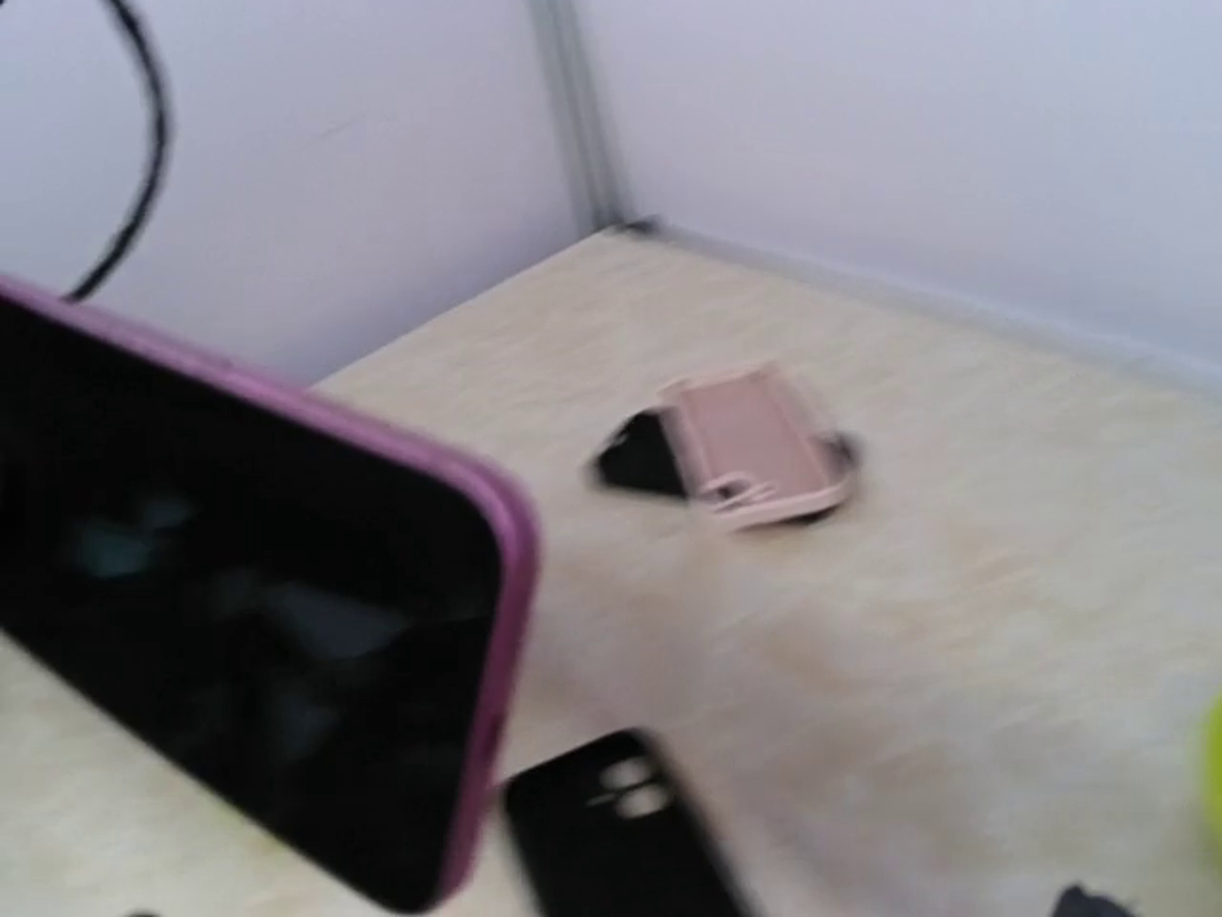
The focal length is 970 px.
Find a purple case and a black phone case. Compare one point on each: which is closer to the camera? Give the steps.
Purple case: at (493, 495), depth: about 12.0 cm
Black phone case: at (596, 860), depth: about 37.9 cm
Compare the depths: 12.0 < 37.9
Closer: purple case
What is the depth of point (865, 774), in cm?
38.9
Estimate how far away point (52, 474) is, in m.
0.162
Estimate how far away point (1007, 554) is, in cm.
47.5
